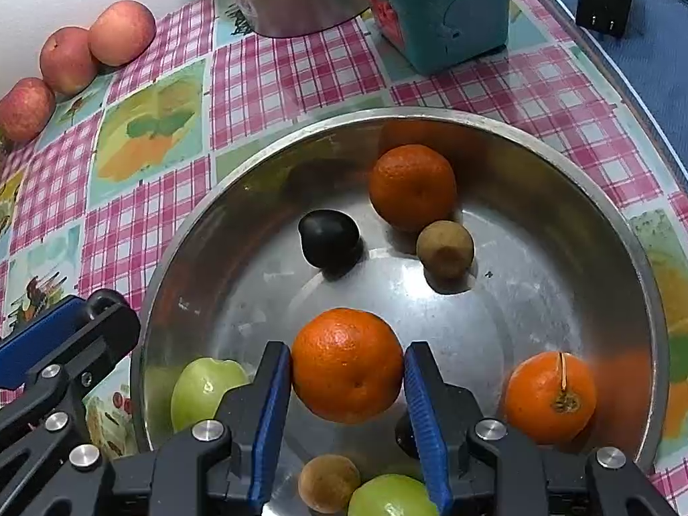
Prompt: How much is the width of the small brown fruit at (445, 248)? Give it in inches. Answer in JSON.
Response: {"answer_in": 1.0}

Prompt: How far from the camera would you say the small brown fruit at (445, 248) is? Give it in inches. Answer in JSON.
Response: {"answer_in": 6.6}

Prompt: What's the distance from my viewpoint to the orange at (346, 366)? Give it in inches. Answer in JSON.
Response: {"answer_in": 4.4}

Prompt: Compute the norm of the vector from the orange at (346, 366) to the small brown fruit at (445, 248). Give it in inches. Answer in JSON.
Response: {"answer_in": 3.0}

